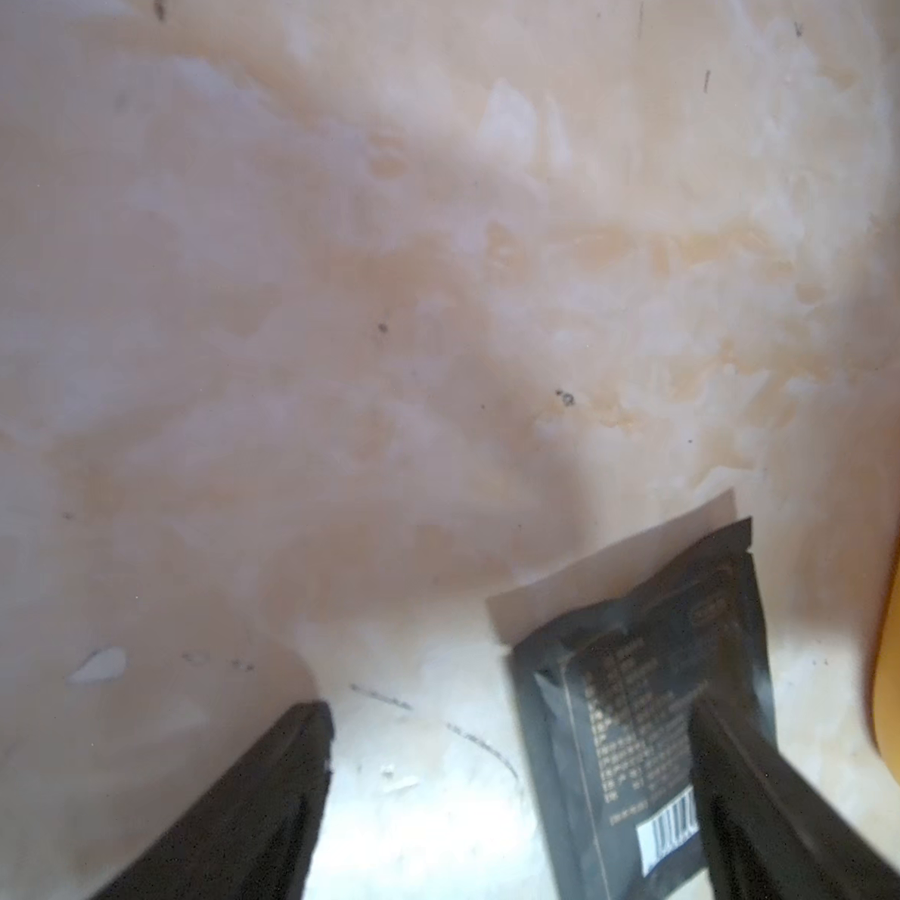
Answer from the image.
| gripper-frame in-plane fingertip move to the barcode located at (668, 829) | right 0.043 m and down 0.059 m |
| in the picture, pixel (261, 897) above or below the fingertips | below |
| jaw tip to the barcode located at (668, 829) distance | 0.075 m |
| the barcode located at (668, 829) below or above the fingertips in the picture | below |
